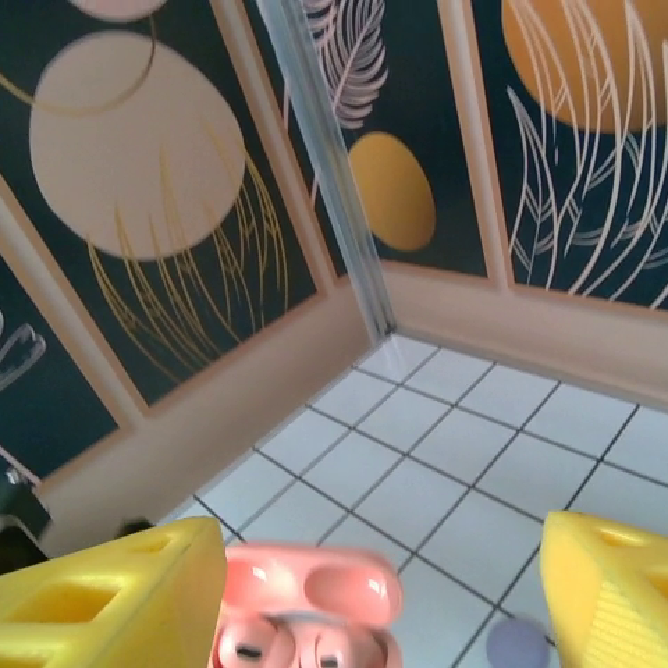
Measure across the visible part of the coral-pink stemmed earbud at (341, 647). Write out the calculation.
Actual span ≈ 1.8 cm
Edges: (315, 647), (380, 647)
Apparent span = 380 − 315 = 65 px
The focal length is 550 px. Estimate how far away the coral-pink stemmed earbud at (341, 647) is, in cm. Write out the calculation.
Distance = focal length × actual span ÷ apparent span = 550 × 1.8 ÷ 65 = 15.2 cm
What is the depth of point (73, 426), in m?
0.666
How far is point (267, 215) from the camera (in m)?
0.788
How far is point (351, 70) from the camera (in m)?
0.716
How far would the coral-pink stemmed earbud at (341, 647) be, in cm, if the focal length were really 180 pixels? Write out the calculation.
Distance = focal length × actual span ÷ apparent span = 180 × 1.8 ÷ 65 = 5.0 cm
